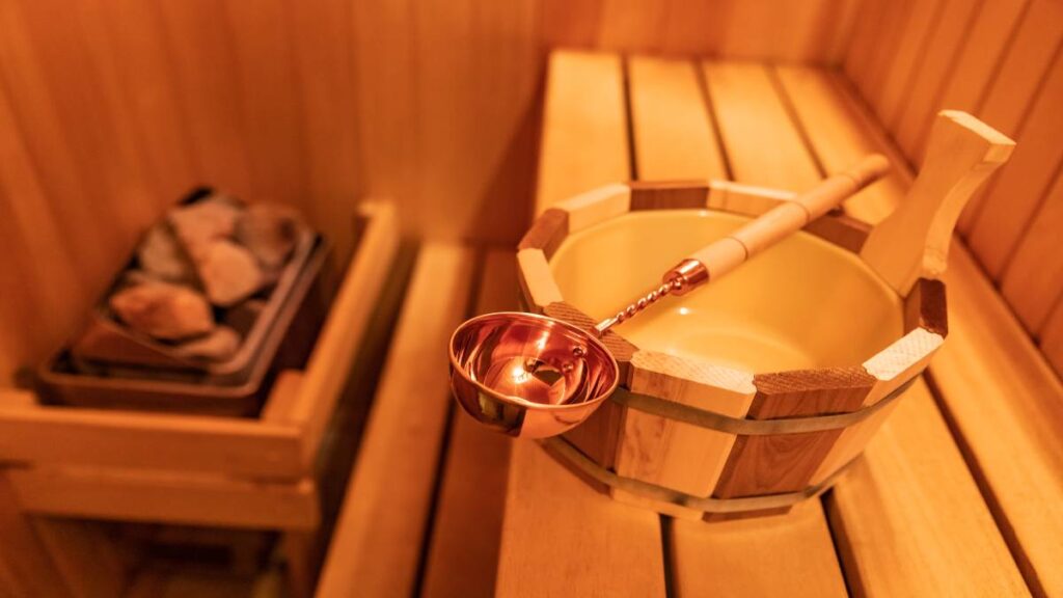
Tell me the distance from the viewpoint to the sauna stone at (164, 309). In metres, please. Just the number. 0.999
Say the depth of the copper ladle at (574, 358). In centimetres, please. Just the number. 55.0
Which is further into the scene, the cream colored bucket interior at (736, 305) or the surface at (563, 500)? cream colored bucket interior at (736, 305)
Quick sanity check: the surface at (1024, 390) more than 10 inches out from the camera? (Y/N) Y
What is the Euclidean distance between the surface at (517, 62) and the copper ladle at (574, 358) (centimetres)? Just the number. 67.1
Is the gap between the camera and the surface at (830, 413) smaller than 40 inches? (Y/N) Y
